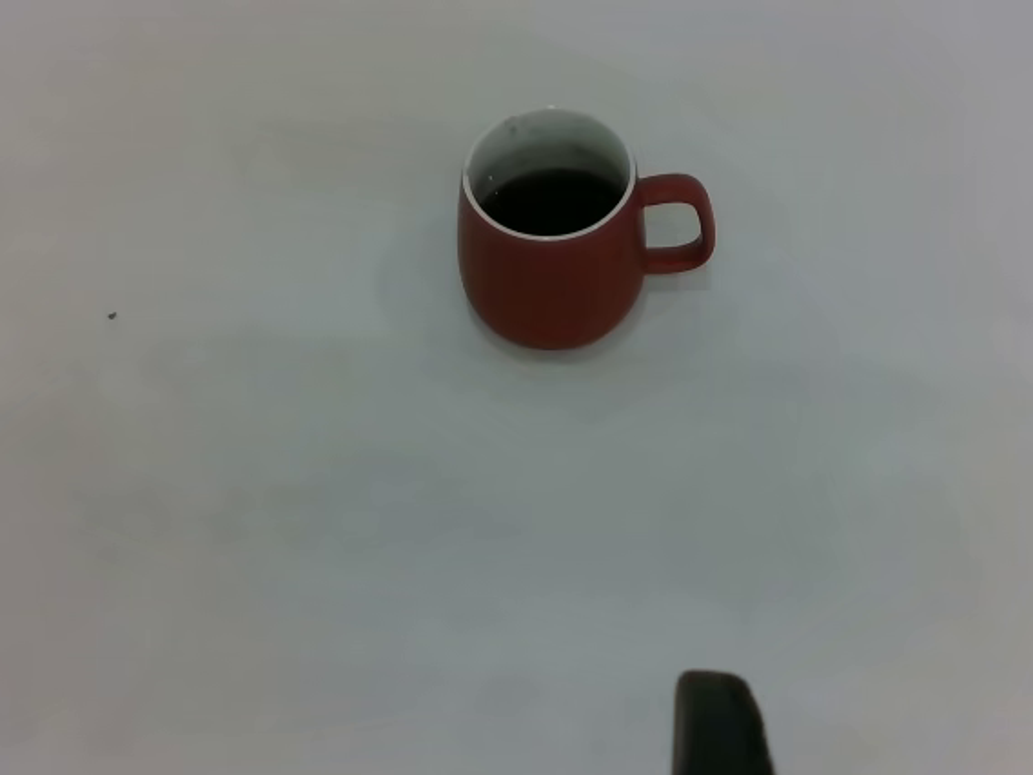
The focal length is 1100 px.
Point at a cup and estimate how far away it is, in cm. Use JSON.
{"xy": [550, 291], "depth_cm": 51.5}
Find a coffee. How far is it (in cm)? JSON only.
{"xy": [550, 200], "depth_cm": 56.6}
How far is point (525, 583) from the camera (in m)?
0.501
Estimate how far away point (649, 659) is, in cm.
48.2
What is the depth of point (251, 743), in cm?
46.8
